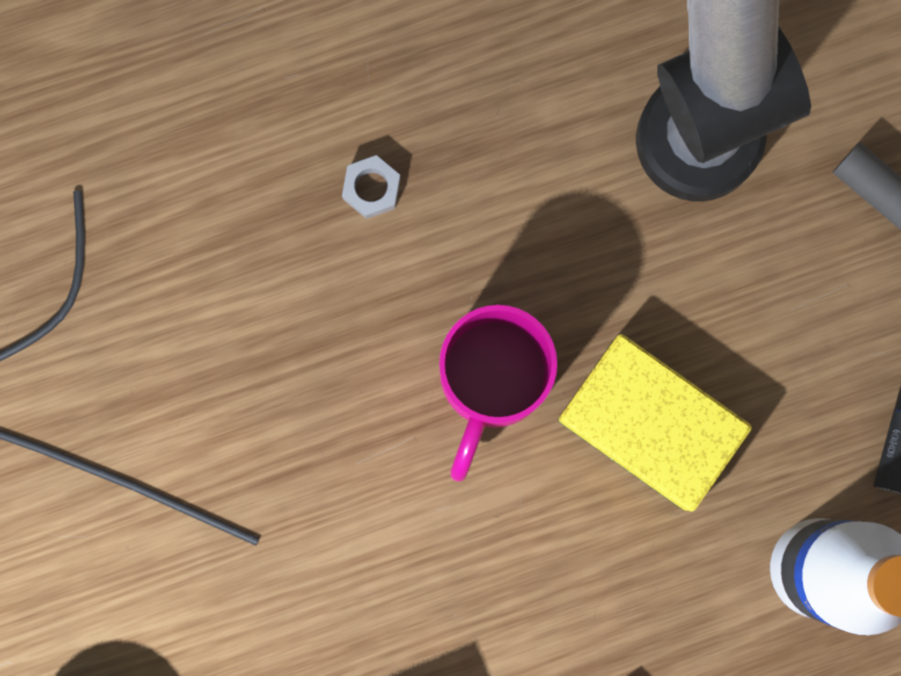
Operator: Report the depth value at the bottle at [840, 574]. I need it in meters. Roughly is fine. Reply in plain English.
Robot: The z-distance from the camera to the bottle at [840, 574] is 1.1 m.
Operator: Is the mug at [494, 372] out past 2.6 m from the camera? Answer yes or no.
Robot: no
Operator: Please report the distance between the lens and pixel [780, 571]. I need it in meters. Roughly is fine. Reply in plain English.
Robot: The z-distance from the camera to pixel [780, 571] is 1.2 m.
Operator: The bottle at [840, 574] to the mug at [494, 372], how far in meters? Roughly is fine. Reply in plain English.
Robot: A straight line from the bottle at [840, 574] to the mug at [494, 372] would be 0.3 m long.
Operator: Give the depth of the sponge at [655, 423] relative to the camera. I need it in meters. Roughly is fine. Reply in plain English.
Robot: In camera coordinates, the sponge at [655, 423] has a depth of 1.2 m.
